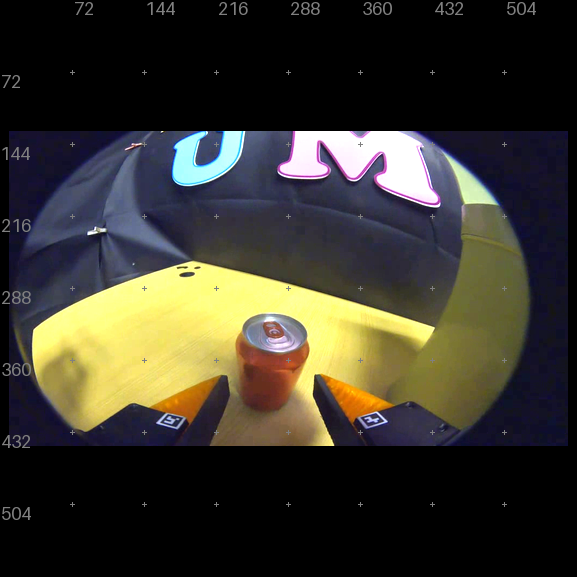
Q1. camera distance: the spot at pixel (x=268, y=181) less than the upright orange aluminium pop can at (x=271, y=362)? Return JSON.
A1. {"answer": false}

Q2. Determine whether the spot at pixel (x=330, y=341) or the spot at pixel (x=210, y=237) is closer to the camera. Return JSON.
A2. {"answer": "spot at pixel (x=330, y=341)"}

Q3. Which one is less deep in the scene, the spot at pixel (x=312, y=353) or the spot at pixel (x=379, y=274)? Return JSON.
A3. {"answer": "spot at pixel (x=312, y=353)"}

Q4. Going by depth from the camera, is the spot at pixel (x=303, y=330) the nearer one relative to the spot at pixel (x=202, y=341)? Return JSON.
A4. {"answer": true}

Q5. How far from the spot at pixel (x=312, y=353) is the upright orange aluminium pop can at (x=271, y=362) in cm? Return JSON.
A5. {"answer_cm": 17}

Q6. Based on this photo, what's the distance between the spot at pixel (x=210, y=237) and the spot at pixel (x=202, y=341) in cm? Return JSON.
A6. {"answer_cm": 43}

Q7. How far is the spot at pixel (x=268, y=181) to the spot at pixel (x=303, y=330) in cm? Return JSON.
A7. {"answer_cm": 41}

